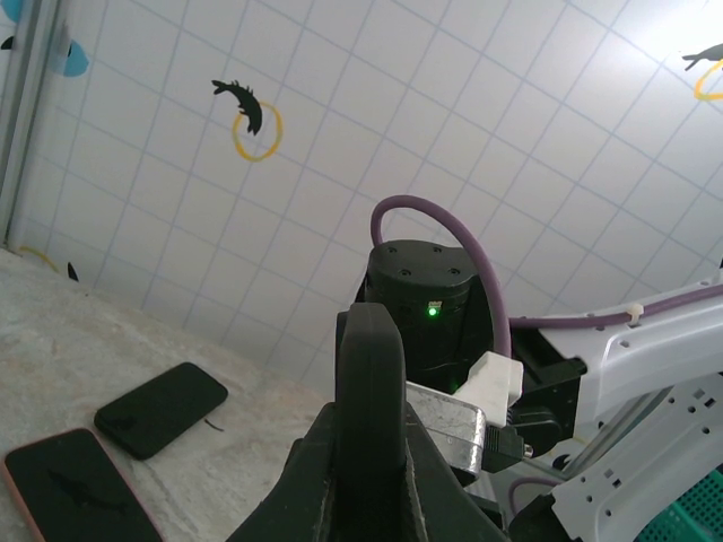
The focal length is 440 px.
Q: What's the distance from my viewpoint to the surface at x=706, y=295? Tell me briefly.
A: About 12.1 inches from the camera.
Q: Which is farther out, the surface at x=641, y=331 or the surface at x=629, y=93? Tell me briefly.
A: That's the surface at x=629, y=93.
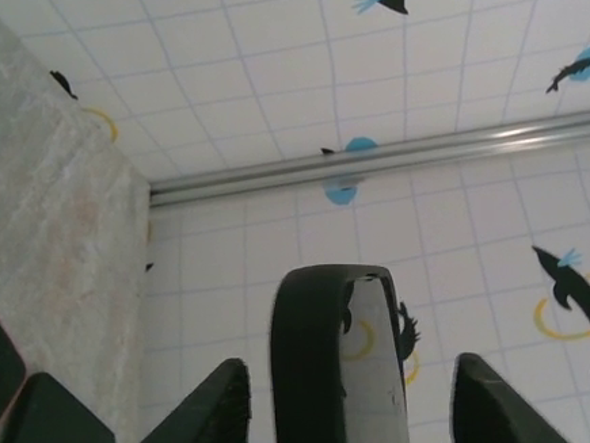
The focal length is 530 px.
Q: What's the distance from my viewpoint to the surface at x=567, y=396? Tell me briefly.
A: About 24.4 inches from the camera.
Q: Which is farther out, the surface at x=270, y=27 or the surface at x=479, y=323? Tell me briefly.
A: That's the surface at x=479, y=323.
